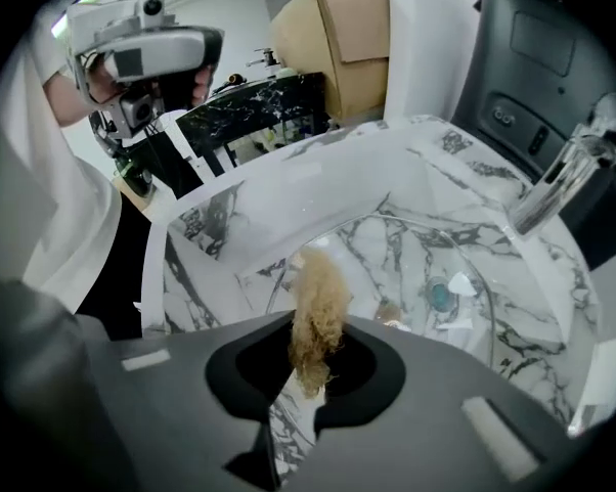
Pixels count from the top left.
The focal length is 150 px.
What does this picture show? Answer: A wrist or gripper camera looks past grey jaws and a tan, fibrous clump at a white surface with dark marble-like veins, while someone in white holds a device at the upper left.
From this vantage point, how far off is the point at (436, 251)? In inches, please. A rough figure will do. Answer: ~9 inches.
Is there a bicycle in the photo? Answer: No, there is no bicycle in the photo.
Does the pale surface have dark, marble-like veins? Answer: Yes, it does.
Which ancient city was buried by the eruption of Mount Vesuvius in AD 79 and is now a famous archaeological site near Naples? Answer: Pompeii was buried by the eruption of Mount Vesuvius in AD 79.
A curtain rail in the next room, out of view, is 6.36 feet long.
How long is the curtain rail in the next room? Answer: The curtain rail is 6.36 feet long.
